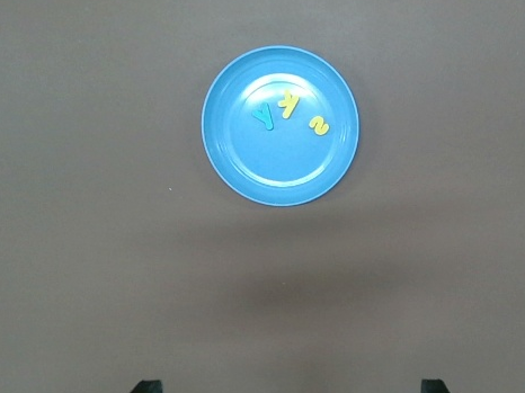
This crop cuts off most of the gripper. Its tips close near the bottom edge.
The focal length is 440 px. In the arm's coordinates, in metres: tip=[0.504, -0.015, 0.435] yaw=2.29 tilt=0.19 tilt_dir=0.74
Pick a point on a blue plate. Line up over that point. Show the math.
Blue plate: pixel (281, 130)
Spot straight below the gripper: (311, 182)
Offset right in the image ≈ -0.039 m
Offset up in the image ≈ 0.068 m
Image right, in the arm's axes = (cos(yaw), sin(yaw)) = (cos(2.29), sin(2.29)) = (-0.659, 0.752)
Image up, in the arm's axes = (-sin(yaw), cos(yaw)) = (-0.752, -0.659)
Move = offset right · image right + offset up · image up = -0.039 · (-0.659, 0.752) + 0.068 · (-0.752, -0.659) = (-0.025, -0.074) m
New position = tip + move = (0.504, -0.015) + (-0.025, -0.074) = (0.479, -0.089) m
Distance to move = √((-0.025)² + (-0.074)²) = 0.078 m
Lined up to begin with (within 0.02 m)? 0.078 ≥ 0.02, so no
